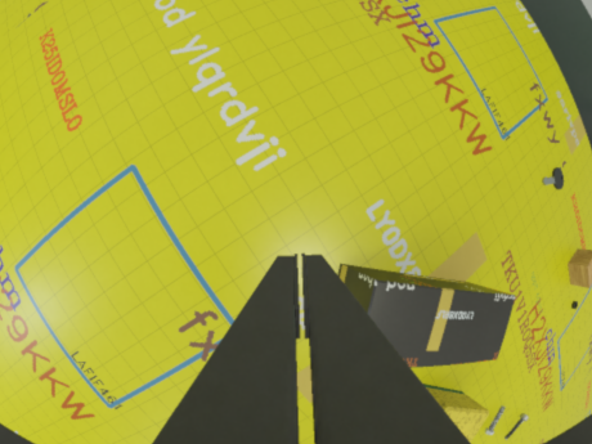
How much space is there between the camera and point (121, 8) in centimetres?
13.8

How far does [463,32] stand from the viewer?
18.7cm

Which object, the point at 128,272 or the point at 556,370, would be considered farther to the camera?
the point at 556,370

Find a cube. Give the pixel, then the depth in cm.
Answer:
(583, 268), 19.6 cm

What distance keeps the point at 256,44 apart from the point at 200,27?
3.9 cm

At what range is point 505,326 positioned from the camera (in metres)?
0.14

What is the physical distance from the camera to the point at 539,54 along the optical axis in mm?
210

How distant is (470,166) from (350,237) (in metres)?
0.11

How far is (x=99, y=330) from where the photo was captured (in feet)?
0.47

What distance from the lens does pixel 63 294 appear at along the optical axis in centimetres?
13.8

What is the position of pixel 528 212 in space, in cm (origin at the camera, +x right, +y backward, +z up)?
(20.3, -20.1, 0.8)

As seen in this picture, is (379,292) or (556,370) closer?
(379,292)

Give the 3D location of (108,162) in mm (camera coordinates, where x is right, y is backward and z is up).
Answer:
(-108, -143, 34)

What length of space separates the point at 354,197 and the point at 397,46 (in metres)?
0.12

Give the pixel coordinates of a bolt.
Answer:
(489,429)

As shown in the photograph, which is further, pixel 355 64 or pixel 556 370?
pixel 556 370

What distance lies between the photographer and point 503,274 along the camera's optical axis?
19.6 cm

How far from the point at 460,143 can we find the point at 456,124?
15 mm

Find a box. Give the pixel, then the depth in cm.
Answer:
(433, 315), 12.7 cm

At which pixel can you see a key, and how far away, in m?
(555, 179), 0.206 m

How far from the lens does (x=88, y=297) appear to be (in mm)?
142
